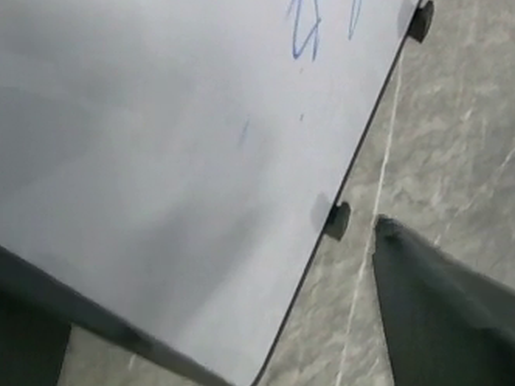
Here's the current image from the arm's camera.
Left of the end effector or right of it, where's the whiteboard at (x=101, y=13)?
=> left
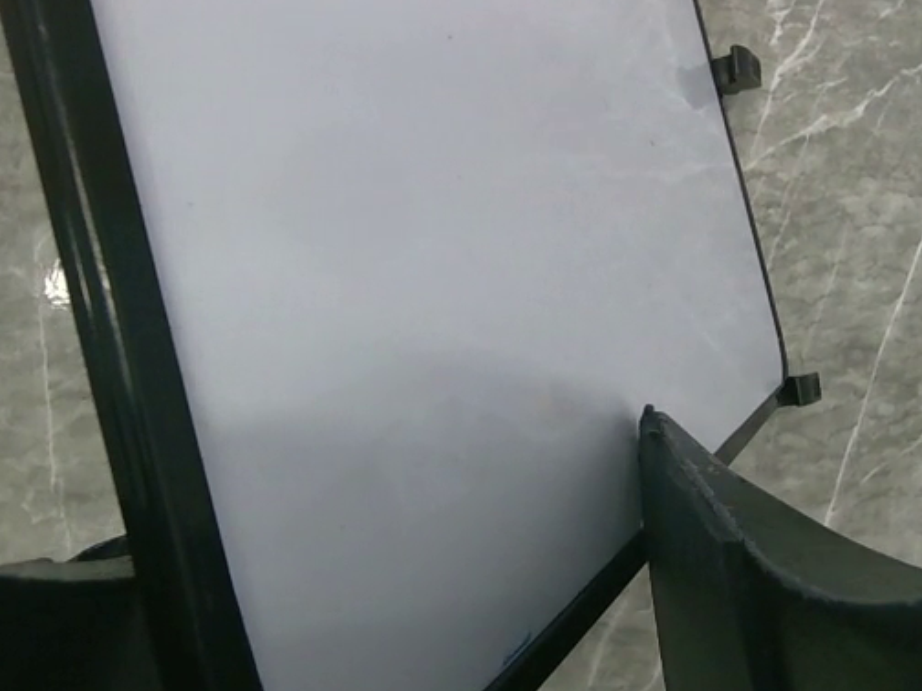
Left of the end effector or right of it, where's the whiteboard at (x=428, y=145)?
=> left
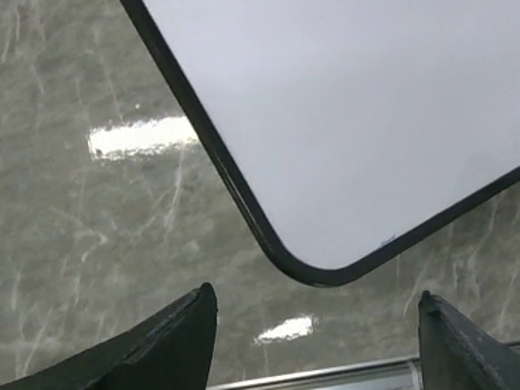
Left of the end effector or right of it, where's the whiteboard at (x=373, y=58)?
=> right
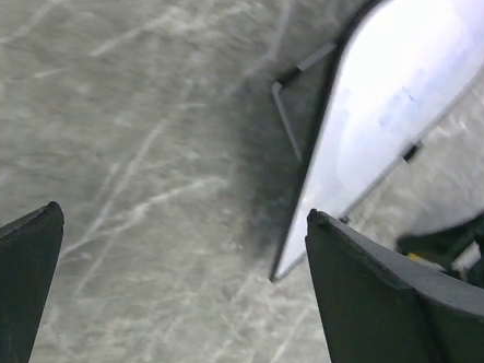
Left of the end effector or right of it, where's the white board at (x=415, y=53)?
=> right
